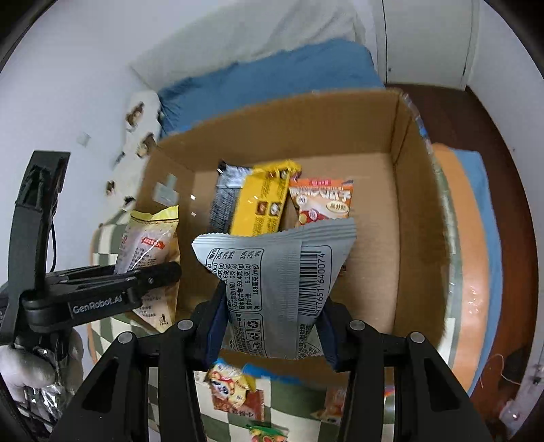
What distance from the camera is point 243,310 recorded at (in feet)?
0.33

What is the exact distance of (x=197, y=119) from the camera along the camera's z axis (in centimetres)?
105.3

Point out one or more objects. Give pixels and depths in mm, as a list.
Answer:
- open cardboard box (401, 210): 219 mm
- grey packet (282, 282): 96 mm

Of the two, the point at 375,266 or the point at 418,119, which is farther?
the point at 375,266

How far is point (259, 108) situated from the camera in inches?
8.18

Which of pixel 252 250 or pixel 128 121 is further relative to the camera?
pixel 128 121

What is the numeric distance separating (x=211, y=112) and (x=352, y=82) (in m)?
0.80

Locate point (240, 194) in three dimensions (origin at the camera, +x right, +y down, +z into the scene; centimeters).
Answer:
(-4.0, -4.8, 27.7)

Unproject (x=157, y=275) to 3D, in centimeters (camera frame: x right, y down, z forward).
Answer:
(-8.1, 3.3, 13.4)

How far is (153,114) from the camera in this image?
1.07m

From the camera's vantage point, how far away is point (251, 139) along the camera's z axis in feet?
0.86

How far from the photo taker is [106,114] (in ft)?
3.03

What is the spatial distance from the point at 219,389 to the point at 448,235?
358mm

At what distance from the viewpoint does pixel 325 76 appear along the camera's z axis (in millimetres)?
892

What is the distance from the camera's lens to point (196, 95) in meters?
1.15

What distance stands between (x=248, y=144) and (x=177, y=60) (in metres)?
1.50

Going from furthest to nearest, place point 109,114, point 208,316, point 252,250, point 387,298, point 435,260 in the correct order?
1. point 109,114
2. point 387,298
3. point 435,260
4. point 252,250
5. point 208,316

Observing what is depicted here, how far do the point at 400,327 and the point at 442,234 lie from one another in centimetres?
12.3
